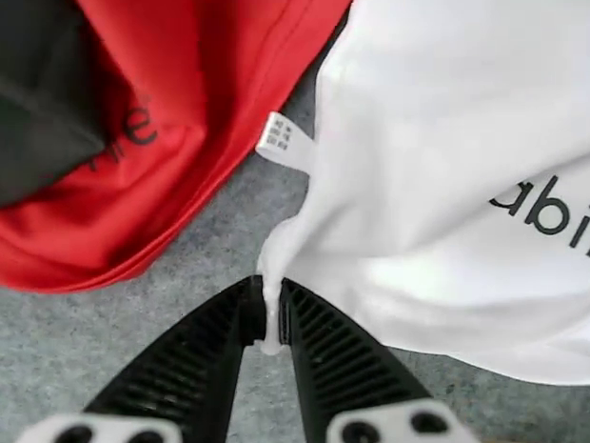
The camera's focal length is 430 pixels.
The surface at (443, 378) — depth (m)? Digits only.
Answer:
0.181
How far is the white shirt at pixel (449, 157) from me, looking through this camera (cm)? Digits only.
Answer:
14.3
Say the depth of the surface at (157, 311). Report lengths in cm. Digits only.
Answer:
18.0
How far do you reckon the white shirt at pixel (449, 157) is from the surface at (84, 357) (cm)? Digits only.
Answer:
17.2
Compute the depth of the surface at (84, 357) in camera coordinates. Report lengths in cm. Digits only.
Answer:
19.1
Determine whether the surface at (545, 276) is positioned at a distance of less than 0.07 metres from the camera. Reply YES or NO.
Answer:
NO
